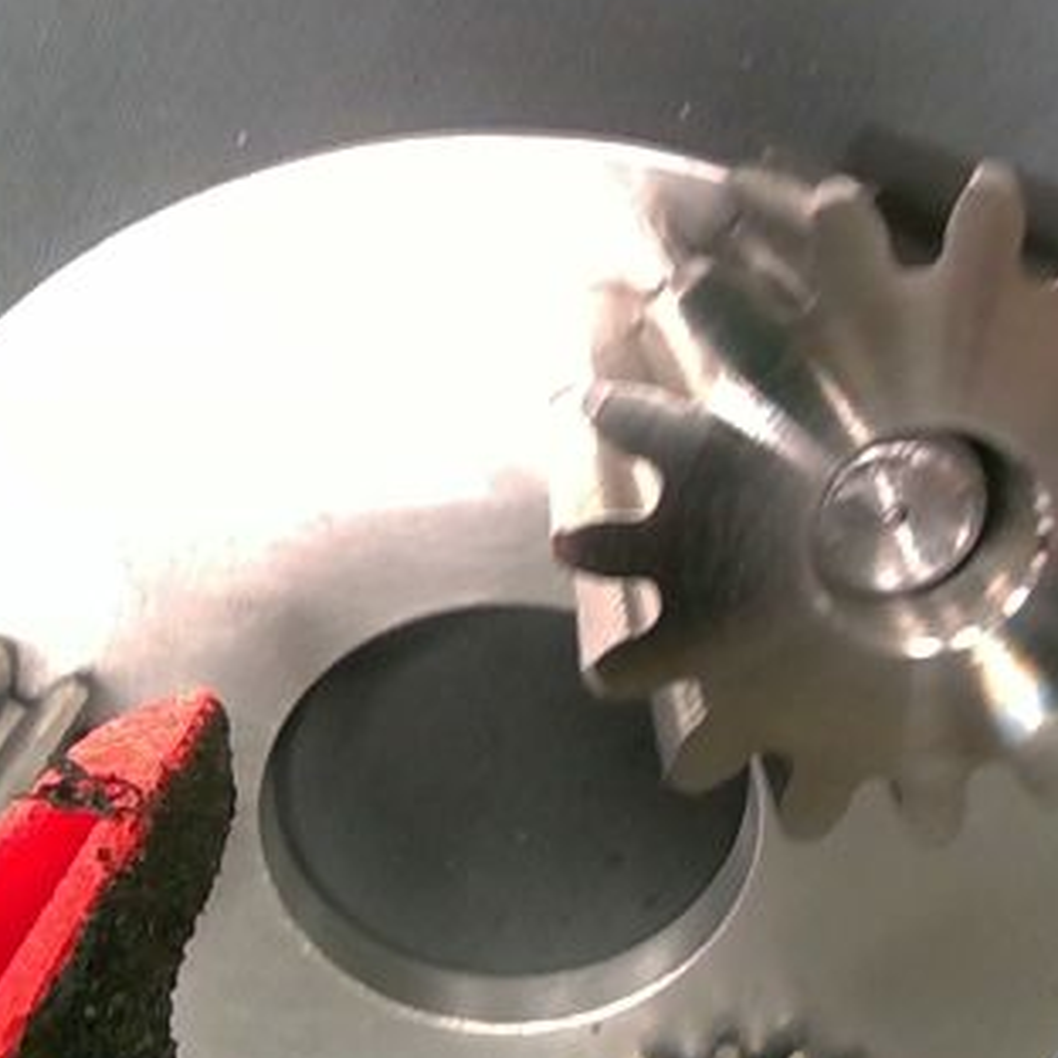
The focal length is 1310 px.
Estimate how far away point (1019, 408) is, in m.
0.085
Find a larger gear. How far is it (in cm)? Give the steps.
Location: (886, 520)
Endpoints: (851, 803), (996, 168)
Apparent span = √((996 − 851)² + (803 − 168)²) = 651 px
Real span ≈ 4.5 cm
Depth = focal length × real span / apparent span = 1310 × 4.5 / 651 = 9.1 cm
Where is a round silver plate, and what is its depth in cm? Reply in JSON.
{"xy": [252, 442], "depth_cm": 11.1}
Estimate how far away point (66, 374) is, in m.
0.108
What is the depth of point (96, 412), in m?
0.109
